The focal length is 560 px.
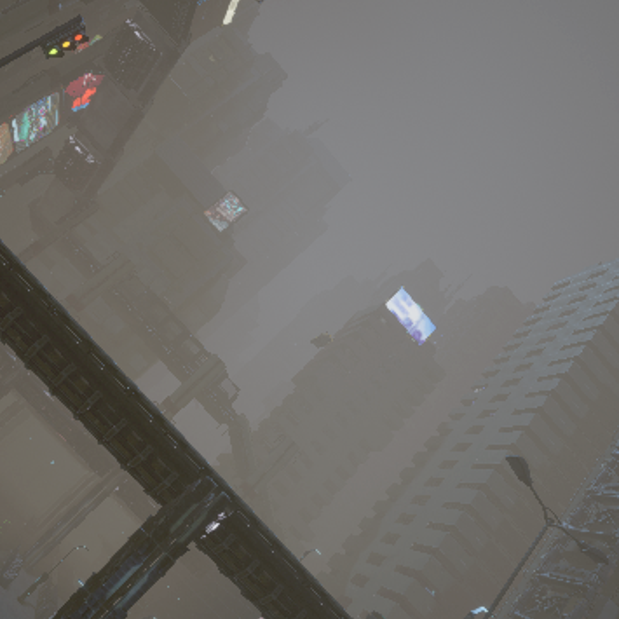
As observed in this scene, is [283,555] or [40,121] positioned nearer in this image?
[283,555]

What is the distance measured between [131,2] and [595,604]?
58.4 m

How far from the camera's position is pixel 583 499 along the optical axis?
4468 cm

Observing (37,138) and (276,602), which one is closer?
(276,602)

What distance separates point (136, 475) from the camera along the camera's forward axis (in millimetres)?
19530

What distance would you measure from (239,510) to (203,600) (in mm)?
33284

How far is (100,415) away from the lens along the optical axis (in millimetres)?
19095

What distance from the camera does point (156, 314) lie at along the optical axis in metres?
73.5

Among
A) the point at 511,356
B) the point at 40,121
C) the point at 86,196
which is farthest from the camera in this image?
the point at 511,356

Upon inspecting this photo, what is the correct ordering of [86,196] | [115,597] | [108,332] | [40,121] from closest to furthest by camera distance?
[115,597]
[86,196]
[40,121]
[108,332]

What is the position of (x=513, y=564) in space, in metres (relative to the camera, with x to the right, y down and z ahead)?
(21.78, 27.99, 60.95)

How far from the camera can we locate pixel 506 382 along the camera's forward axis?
77.9 meters

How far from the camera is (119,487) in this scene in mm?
50321

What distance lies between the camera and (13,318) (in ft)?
60.4

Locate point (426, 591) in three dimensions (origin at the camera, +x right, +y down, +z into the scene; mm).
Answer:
(11280, 28209, 54319)

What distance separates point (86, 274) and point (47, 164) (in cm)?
1427

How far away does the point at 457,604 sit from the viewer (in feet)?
182

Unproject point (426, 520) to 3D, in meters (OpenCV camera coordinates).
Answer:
(12.59, 23.70, 61.62)

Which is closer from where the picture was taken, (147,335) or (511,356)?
(147,335)

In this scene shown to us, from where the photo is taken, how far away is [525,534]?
62524 mm

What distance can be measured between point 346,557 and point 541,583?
30.5m

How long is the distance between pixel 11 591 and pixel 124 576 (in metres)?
26.1

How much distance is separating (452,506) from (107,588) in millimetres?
50598
